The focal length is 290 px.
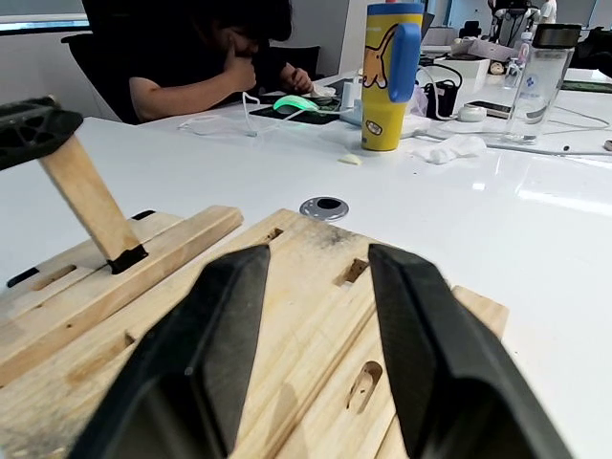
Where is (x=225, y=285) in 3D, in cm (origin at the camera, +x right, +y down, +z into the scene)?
(-2.0, 1.0, 6.7)

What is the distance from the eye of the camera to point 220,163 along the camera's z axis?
1.569ft

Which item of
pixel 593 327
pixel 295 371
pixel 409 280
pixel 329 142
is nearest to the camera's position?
pixel 409 280

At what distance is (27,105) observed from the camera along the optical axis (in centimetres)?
15.6

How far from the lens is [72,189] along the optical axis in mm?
184

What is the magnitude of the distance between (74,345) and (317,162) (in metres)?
0.394

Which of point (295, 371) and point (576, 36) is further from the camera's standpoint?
point (576, 36)

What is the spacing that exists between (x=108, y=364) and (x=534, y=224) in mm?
391

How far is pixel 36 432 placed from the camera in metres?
0.131

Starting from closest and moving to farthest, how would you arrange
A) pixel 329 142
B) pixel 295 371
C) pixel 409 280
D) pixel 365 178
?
pixel 409 280 < pixel 295 371 < pixel 365 178 < pixel 329 142

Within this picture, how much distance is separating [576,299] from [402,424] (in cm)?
23.3

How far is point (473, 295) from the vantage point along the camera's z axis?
19.9 centimetres

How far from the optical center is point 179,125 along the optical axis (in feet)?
2.240

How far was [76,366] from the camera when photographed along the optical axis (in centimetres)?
15.8

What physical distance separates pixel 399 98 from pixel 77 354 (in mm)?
467

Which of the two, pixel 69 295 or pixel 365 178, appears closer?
pixel 69 295

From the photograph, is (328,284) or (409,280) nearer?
(409,280)

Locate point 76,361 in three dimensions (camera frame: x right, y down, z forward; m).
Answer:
(-0.130, 0.066, 0.161)

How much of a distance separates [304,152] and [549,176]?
1.217ft

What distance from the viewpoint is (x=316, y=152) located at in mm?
515

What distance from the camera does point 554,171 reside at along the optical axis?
0.424 metres

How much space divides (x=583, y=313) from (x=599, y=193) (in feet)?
0.845

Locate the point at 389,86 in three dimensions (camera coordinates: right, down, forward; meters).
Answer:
(0.122, -0.241, 0.447)
